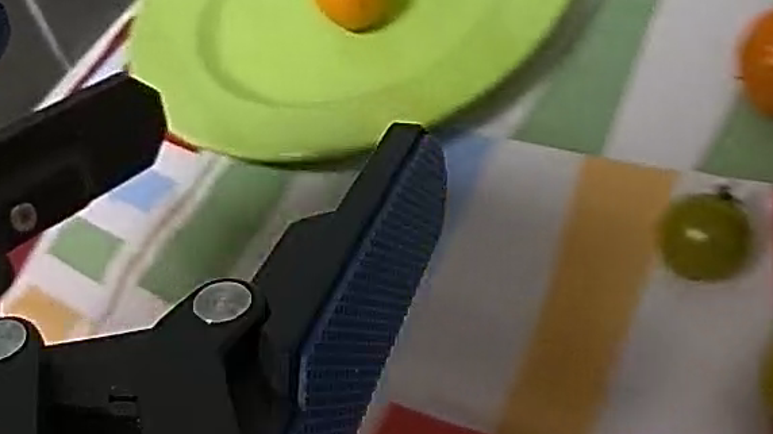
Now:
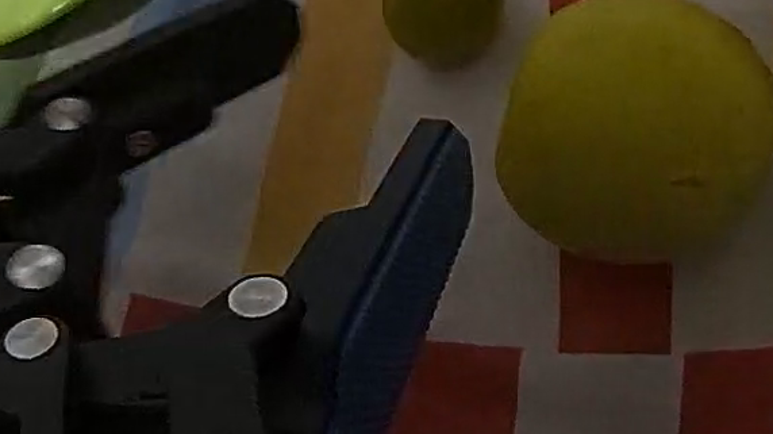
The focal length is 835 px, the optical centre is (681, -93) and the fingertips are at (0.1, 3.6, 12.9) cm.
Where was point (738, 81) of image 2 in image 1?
out of view
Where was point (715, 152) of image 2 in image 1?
out of view
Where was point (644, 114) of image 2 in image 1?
out of view
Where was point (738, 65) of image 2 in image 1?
out of view
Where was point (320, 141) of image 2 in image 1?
[579, 317]
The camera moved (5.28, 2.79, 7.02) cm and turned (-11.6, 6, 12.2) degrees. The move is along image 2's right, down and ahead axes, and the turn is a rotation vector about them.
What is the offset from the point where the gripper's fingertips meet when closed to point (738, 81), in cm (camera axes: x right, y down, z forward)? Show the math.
Match in image 1: out of view, so can't triangulate
Depth by eye ≈ 13.3 cm
Right of the camera = (x - centre x) * depth / focal length = (738 - 681) * 13.3 / 835 = 0.9 cm
Down from the camera = (y - centre y) * depth / focal length = (81 - (-93)) * 13.3 / 835 = 2.8 cm
Offset = (right, down, depth) - fingertips = (0.9, 2.8, 13.3) - (0.1, 3.6, 12.9) = (0.8, -0.8, 0.4) cm
Would closing now pinch that exact spot? maybe
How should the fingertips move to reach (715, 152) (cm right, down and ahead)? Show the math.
Match in image 1: out of view, so can't triangulate
Depth by eye ≈ 12.7 cm
Right of the camera = (x - centre x) * depth / focal length = (715 - 681) * 12.7 / 835 = 0.5 cm
Down from the camera = (y - centre y) * depth / focal length = (152 - (-93)) * 12.7 / 835 = 3.7 cm
Offset = (right, down, depth) - fingertips = (0.5, 3.7, 12.7) - (0.1, 3.6, 12.9) = (0.4, 0.1, -0.2) cm
Would closing now pinch that exact spot? yes
